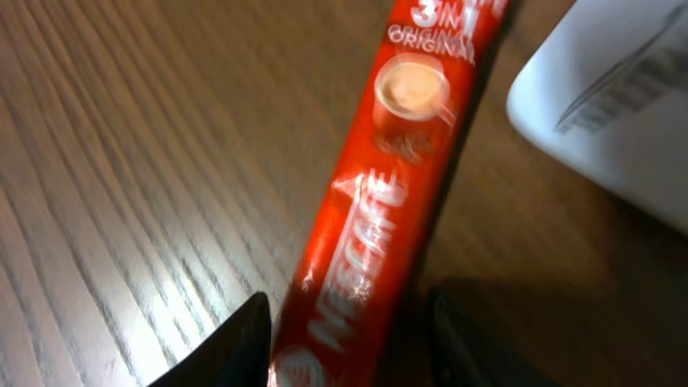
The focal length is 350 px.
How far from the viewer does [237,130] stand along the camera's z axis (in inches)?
4.43

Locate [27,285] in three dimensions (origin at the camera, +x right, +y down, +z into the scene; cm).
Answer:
(-10.5, 3.1, 11.6)

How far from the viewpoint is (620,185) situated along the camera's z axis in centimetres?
8.9

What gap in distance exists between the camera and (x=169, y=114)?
0.381 feet

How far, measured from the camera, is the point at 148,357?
108 mm

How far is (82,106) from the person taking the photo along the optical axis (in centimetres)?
12.1

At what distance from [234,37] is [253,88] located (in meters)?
0.02

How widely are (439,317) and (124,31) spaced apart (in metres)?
0.14

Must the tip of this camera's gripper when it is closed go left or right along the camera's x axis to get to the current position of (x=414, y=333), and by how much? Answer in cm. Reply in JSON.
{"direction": "right", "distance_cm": 2.1}

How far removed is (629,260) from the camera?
9.4cm

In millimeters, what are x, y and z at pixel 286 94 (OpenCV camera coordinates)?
(-17, -31, 112)

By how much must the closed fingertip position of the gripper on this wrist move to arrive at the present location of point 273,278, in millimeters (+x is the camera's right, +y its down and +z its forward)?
(-20, -8, 11)

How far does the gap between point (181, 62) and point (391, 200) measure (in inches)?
3.41

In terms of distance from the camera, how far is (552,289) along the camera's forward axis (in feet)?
0.31

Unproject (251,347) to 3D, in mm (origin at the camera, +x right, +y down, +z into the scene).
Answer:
(-20, 34, 76)

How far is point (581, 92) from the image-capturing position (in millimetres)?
74

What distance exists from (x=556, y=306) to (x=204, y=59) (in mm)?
132

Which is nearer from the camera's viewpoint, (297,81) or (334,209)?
(334,209)

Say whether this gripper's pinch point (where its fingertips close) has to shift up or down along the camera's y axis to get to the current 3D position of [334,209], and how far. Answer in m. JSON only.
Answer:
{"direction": "up", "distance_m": 0.030}

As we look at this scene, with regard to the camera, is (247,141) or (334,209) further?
(247,141)

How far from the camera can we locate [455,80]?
0.308 feet

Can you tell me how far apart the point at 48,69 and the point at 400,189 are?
13.2 cm

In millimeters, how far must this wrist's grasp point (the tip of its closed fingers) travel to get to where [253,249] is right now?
34

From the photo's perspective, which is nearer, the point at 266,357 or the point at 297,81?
the point at 266,357

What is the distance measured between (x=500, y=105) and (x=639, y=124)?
0.04m
